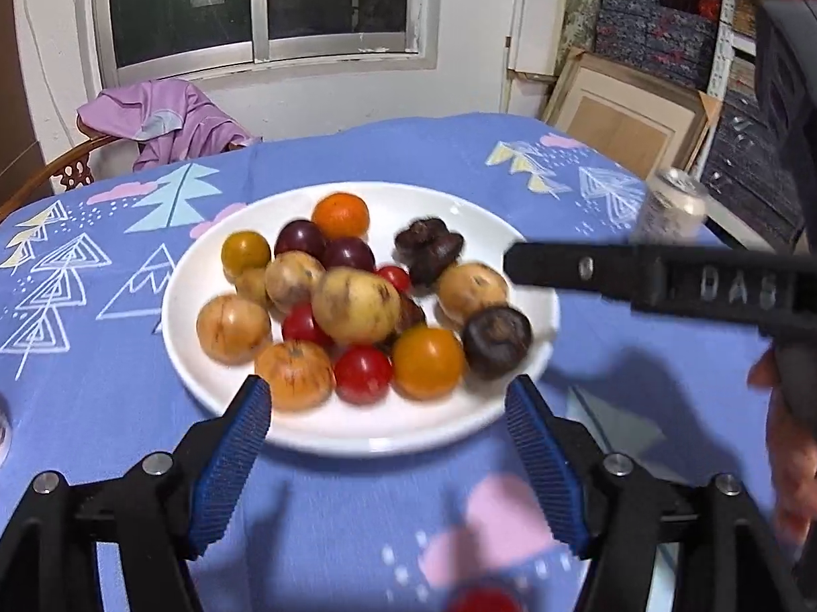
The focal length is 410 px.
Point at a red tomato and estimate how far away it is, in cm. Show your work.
Location: (361, 370)
Edges: (334, 375), (392, 375)
Apparent span = 392 − 334 = 58 px
Actual span ≈ 3.0 cm
Distance from the camera = focal length × actual span ÷ apparent span = 410 × 3.0 ÷ 58 = 21.2 cm
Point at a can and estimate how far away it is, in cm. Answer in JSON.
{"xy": [675, 200], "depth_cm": 28.6}
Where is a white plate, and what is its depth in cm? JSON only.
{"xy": [358, 425], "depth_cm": 20.5}
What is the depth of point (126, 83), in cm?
109.0
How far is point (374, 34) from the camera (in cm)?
128.8
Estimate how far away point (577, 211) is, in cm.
41.6
